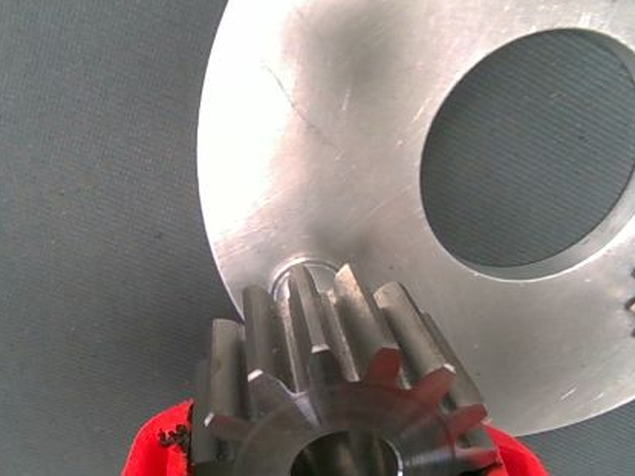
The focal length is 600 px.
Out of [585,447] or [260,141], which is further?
[585,447]

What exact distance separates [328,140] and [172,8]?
1.51 inches

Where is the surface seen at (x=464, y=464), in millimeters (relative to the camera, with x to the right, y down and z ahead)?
(20, 31, 80)

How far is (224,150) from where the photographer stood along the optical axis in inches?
4.66

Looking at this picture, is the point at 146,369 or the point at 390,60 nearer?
the point at 390,60

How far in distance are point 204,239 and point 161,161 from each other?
1.9 cm

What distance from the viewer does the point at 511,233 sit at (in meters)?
0.14

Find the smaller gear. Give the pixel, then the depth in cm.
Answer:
(346, 452), 8.1 cm

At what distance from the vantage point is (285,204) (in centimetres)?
12.3

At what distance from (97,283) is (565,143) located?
0.11 m

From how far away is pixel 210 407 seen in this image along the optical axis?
7.6 cm

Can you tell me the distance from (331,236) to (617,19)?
2.69 inches

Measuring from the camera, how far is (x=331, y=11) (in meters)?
0.11

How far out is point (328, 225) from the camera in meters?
0.13

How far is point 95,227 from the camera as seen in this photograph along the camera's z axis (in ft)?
0.41

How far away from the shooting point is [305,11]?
0.11 metres

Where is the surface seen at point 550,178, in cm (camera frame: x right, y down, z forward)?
(5.1, -1.3, 13.8)

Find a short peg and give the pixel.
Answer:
(312, 268)

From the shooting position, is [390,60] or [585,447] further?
[585,447]

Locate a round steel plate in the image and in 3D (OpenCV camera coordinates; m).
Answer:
(352, 98), at (0.007, -0.027, 0.119)
